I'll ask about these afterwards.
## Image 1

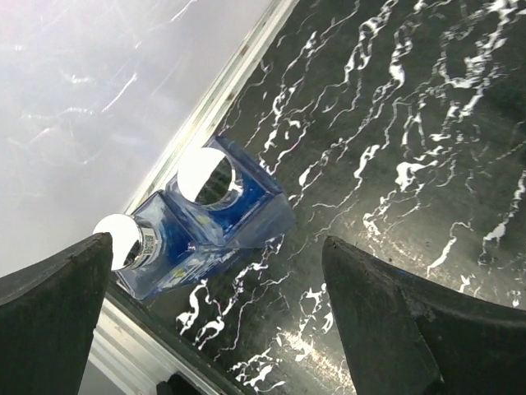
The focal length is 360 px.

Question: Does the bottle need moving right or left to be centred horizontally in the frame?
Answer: right

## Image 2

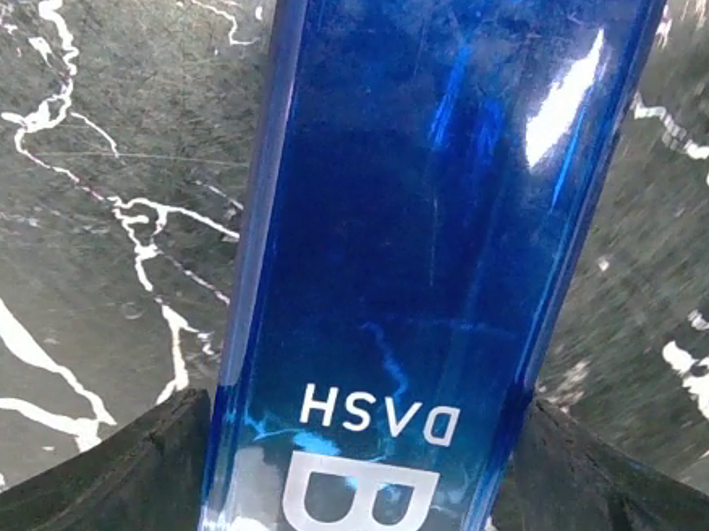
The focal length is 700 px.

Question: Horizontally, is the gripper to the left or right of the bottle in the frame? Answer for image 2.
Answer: left

